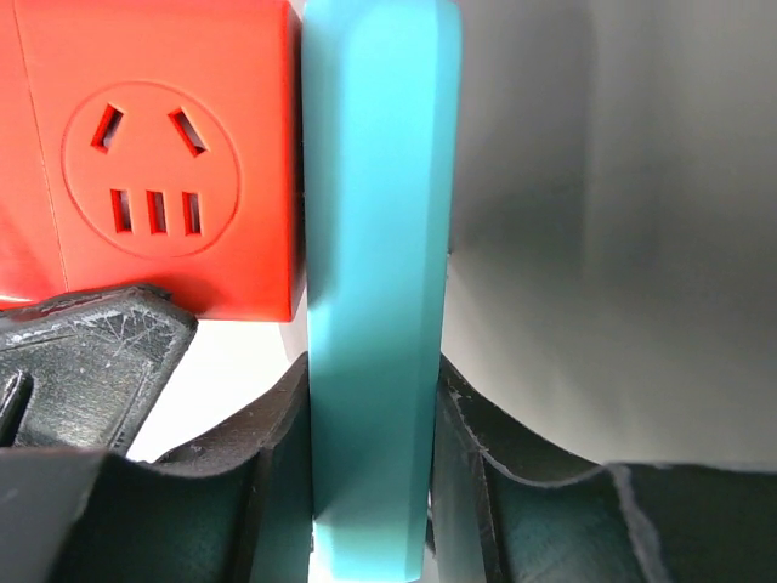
In a pixel editor, which arrow, right or left, would you hold to drag a marker placed on the red plug located at (149,112) over to the teal socket strip located at (381,60)?
Answer:
Right.
Taking x as the pixel column, increasing rightward, which object would argmin over x return: the teal socket strip located at (381,60) or the red plug located at (149,112)?
Answer:
The red plug.
